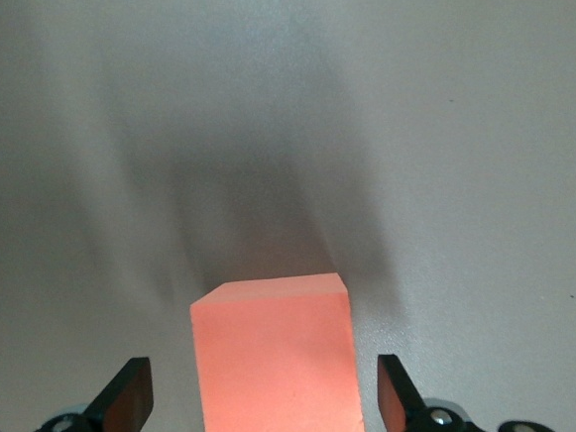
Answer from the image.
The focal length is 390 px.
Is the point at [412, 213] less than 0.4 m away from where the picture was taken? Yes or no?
yes

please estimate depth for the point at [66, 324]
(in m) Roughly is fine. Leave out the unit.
0.21

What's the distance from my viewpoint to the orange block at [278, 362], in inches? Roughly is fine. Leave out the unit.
6

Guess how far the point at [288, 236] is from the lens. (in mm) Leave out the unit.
205

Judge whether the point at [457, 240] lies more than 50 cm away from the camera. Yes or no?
no

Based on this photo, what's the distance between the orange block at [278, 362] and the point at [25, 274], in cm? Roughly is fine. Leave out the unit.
16

